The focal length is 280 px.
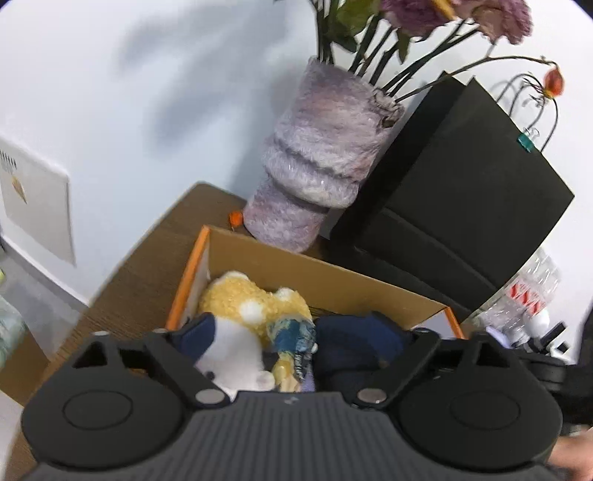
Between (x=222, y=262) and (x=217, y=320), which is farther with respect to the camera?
(x=222, y=262)

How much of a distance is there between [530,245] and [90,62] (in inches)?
31.57

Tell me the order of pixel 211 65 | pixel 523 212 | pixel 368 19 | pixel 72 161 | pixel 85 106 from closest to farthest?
1. pixel 368 19
2. pixel 523 212
3. pixel 211 65
4. pixel 85 106
5. pixel 72 161

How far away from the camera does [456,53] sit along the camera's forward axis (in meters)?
0.264

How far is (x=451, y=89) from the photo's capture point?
0.809 ft

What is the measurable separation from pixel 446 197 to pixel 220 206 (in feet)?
1.005

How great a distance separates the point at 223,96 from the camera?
1.186ft

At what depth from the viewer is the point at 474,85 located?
8.70 inches

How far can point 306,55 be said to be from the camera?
0.315 metres

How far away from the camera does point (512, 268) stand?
0.322 meters

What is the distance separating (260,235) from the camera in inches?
14.21

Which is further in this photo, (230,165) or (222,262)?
(230,165)

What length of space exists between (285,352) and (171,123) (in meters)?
0.397

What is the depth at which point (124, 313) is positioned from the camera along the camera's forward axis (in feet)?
0.688

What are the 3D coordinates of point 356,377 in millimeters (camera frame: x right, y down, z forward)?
(56, 116, 226)

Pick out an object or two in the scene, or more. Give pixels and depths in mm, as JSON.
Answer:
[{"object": "white plush toy", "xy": [234, 355], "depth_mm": 178}, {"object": "yellow plush toy", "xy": [245, 299], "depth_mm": 210}, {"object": "dark blue pouch", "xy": [356, 344], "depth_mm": 259}, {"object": "orange-edged cardboard box", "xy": [297, 270], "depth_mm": 275}, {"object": "black paper bag", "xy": [456, 192], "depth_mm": 292}, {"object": "furry purple vase", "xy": [319, 155], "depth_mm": 271}]

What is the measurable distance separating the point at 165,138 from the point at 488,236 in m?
0.521

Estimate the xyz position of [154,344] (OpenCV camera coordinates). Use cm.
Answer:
(-4.8, 3.3, 8.3)
